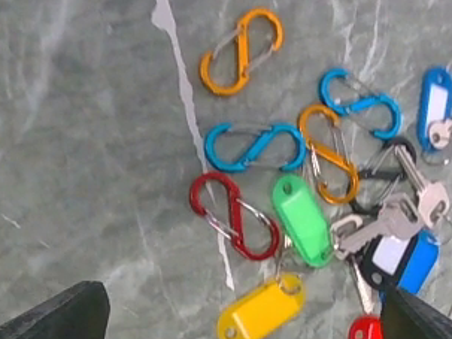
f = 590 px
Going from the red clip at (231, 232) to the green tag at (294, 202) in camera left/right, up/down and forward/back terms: 30mm to the right, 14mm up and 9mm forward.
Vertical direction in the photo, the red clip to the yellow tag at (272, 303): down.
